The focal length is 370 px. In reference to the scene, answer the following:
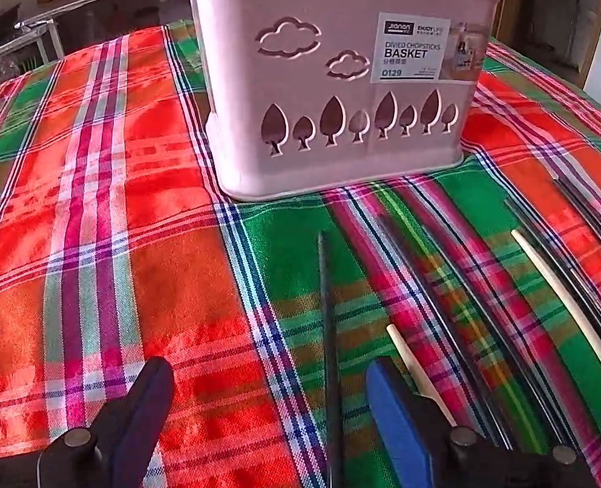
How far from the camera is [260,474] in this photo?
0.10 metres

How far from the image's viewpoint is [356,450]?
0.10 m

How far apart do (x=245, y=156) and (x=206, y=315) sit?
0.249 ft

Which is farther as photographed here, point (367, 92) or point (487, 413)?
point (367, 92)

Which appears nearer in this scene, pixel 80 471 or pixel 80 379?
pixel 80 471

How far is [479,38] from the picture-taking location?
0.485 feet

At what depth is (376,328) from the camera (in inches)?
5.34

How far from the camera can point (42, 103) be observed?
0.911ft

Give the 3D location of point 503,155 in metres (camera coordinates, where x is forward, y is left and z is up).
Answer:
(0.213, -0.134, 0.059)

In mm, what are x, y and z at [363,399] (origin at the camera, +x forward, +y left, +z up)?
(118, -22, -52)

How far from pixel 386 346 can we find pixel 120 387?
0.10 meters

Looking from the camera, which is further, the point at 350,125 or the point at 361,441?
the point at 350,125

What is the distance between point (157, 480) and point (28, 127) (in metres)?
0.30

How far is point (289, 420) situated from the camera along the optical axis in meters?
0.11

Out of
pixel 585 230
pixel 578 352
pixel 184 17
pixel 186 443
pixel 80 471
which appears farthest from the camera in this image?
pixel 184 17

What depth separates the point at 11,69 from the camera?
766 millimetres

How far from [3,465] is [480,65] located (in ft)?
0.79

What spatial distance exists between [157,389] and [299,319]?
61 millimetres

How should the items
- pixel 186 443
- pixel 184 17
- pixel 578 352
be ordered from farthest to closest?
pixel 184 17 → pixel 578 352 → pixel 186 443

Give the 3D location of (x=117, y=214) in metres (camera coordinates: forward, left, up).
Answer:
(0.169, 0.090, 0.016)

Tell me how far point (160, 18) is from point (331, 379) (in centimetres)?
139.9

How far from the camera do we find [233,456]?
103 mm

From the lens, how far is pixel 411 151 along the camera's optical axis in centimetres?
19.4
